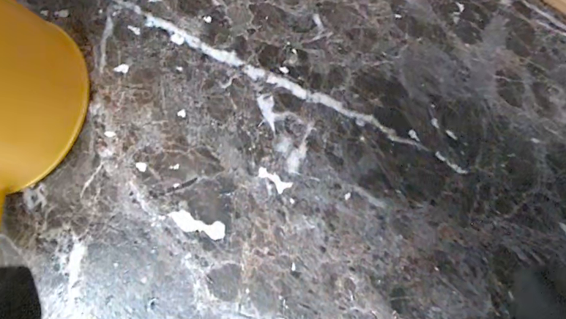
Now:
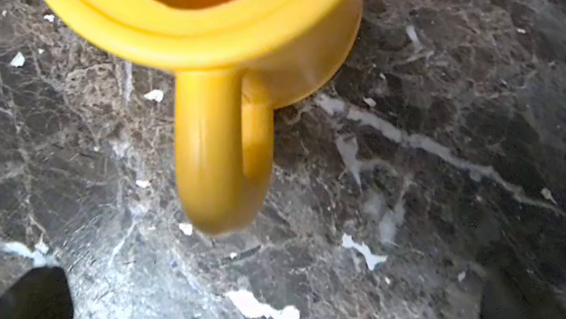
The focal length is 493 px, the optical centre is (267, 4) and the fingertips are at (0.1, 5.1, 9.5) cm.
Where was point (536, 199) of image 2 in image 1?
[404, 138]
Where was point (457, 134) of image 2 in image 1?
[348, 92]
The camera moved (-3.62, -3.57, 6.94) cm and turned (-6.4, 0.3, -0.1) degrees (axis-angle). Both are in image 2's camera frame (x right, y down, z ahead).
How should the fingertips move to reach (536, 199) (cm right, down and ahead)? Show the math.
Same point in image 1: (404, 138)
Lens distortion: small
Without the rotation = (404, 138) rotated by (6.4, -0.3, 0.1) degrees = (398, 80)
Disparity in x = 398 - 536 = -138 px
Pixels from centre = 398 - 267 = 131 px
Depth = (focal length × move right - pixels from centre × move ahead) / disparity = (493 × (-3.62) - 131 × 6.94) / (-138) = (-1784.66 - 909.14) / (-138) = -2693.8 / (-138) = 19.5 cm
Right of the camera ≈ 10.6 cm
Down from the camera ≈ 7.2 cm
Offset = (right, down, depth) - fingertips = (10.6, 7.2, 19.5) - (0.1, 5.1, 9.5) = (10.5, 2.1, 10.0) cm
Between the fingers? no
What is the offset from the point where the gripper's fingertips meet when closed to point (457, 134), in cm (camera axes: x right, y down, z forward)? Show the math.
Same point in image 1: (348, 92)
Lens distortion: small
Without the rotation = (348, 92) rotated by (6.4, -0.3, 0.1) degrees = (344, 36)
Disparity in x = 344 - 457 = -113 px
Pixels from centre = 344 - 267 = 77 px
Depth = (focal length × move right - pixels from centre × move ahead) / disparity = (493 × (-3.62) - 77 × 6.94) / (-113) = (-1784.66 - 534.38) / (-113) = -2319.04 / (-113) = 20.5 cm
Right of the camera ≈ 7.9 cm
Down from the camera ≈ 5.0 cm
Offset = (right, down, depth) - fingertips = (7.9, 5.0, 20.5) - (0.1, 5.1, 9.5) = (7.8, -0.1, 11.0) cm
Between the fingers? no
